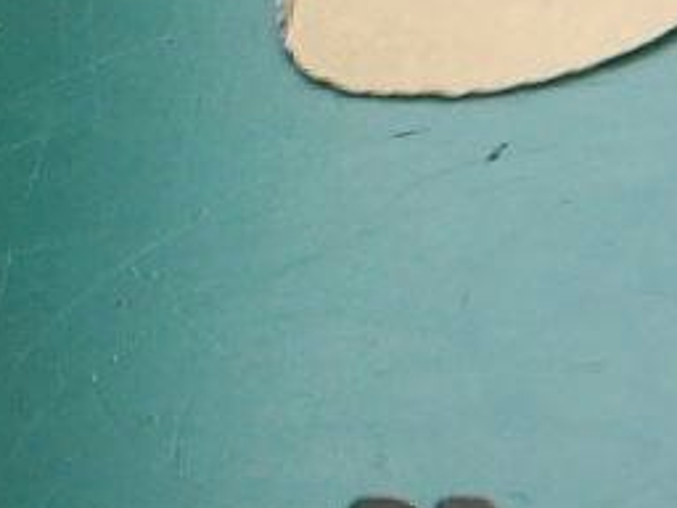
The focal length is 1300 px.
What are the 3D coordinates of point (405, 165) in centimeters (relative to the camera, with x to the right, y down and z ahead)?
(1.3, -1.7, 25.6)

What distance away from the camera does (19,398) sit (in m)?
0.244

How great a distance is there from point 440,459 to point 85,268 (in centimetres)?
7.7

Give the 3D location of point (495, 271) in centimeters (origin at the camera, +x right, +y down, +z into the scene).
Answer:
(3.0, 0.3, 24.6)

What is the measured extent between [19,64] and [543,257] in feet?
0.375

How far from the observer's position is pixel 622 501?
227 millimetres

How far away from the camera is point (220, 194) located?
0.842 feet

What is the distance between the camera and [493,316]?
0.795 feet

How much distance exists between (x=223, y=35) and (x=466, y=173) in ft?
0.195

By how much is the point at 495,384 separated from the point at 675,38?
8.3 centimetres

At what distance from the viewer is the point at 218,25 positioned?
273 millimetres

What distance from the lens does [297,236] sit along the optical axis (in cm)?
25.2

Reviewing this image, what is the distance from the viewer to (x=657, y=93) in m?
0.258

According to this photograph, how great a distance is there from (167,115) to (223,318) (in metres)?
0.046

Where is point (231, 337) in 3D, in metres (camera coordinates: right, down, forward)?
(-0.020, 0.016, 0.245)

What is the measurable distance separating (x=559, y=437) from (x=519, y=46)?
0.270ft

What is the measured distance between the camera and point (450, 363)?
23.9 centimetres

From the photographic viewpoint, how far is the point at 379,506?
0.115 m
